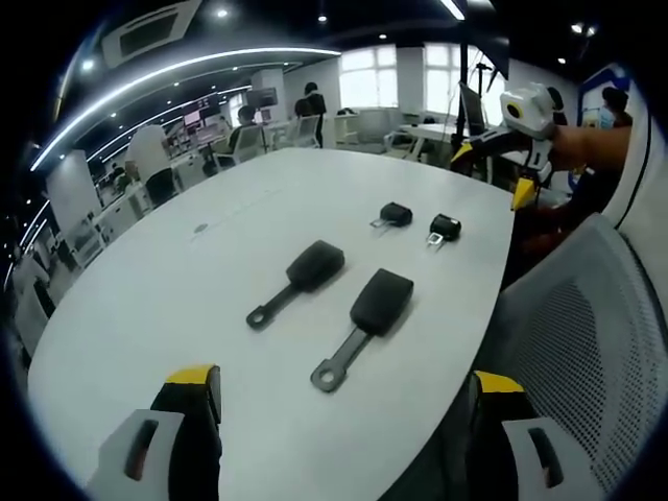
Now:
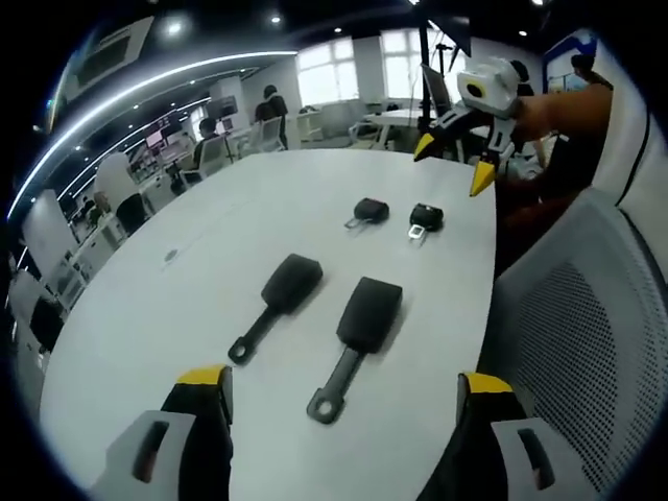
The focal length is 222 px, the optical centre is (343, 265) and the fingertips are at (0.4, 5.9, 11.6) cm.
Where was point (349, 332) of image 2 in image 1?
[360, 314]
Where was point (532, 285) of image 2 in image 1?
[535, 298]
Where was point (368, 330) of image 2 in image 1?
[378, 315]
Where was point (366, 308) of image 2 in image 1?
[379, 295]
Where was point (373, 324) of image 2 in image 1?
[383, 310]
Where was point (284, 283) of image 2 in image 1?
[309, 264]
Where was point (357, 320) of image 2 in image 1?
[369, 305]
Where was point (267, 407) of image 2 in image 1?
[275, 370]
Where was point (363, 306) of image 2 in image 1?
[377, 293]
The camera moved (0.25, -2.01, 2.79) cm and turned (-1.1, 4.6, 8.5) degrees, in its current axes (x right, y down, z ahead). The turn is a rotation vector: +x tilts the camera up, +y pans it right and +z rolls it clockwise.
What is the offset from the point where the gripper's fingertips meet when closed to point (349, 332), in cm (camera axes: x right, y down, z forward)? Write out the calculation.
Match in image 1: (360, 314)
Lens distortion: too large to triangulate
Depth by eye ≈ 20.5 cm
Right of the camera ≈ 0.6 cm
Down from the camera ≈ 6.4 cm
From the fingertips = (right, down, depth) − fingertips = (0.6, 6.4, 20.5) − (0.4, 5.9, 11.6) = (0.2, 0.5, 8.9) cm
Is that point where the fingertips would close? no
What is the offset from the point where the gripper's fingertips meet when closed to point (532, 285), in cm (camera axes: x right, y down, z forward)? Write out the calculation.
Match in image 1: (535, 298)
Lens distortion: too large to triangulate
Depth by eye ≈ 18.3 cm
Right of the camera ≈ 21.6 cm
Down from the camera ≈ 2.3 cm
From the fingertips = (right, down, depth) − fingertips = (21.6, 2.3, 18.3) − (0.4, 5.9, 11.6) = (21.2, -3.6, 6.7) cm
Is that point where the fingertips would close? no
